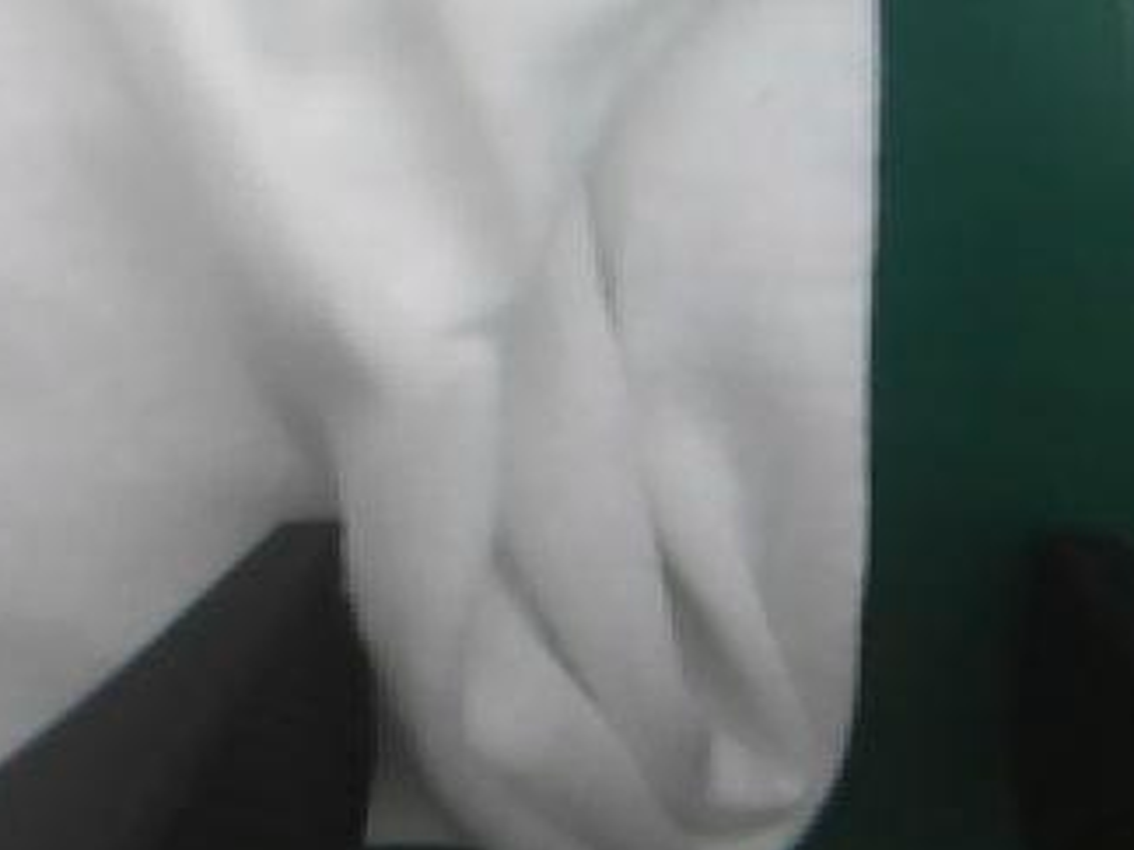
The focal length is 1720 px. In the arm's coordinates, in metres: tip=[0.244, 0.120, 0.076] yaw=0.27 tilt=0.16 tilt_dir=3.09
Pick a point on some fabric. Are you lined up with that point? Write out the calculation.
Fabric: pixel (218, 22)
Going straight down, the gripper lands at: (697, 649)
Error right in the picture ≈ -0.028 m
Error up in the picture ≈ 0.046 m
Picture right, in the arm's axes = (cos(yaw), sin(yaw)) = (cos(0.27), sin(0.27)) = (0.964, 0.267)
Picture up, in the arm's axes = (-sin(yaw), cos(yaw)) = (-0.267, 0.964)
Move = error right × picture right + error up × picture up = -0.028 × (0.964, 0.267) + 0.046 × (-0.267, 0.964) = (-0.039, 0.037) m
Goal = tip + move = (0.244, 0.120) + (-0.039, 0.037) = (0.205, 0.157) m
Distance to move = √((-0.039)² + 0.037²) = 0.054 m
Lined up (within 0.02 m)? 0.054 ≥ 0.02, so no
